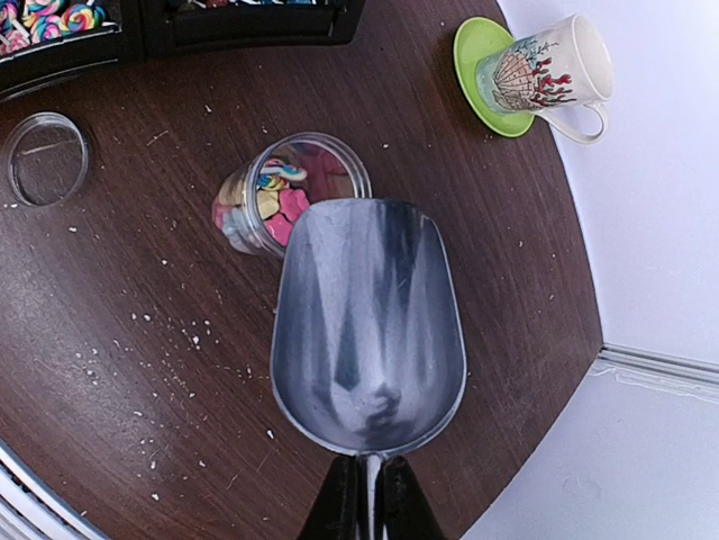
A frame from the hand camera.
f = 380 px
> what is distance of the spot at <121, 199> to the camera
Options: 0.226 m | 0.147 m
0.226 m
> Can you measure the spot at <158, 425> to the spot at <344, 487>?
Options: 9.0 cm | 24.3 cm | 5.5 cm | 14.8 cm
24.3 cm
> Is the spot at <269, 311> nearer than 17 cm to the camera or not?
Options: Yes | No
No
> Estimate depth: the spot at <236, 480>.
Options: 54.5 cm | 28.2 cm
28.2 cm
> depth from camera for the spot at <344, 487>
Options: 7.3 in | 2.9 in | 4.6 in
2.9 in
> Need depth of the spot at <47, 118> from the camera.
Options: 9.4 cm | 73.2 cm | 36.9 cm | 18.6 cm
18.6 cm
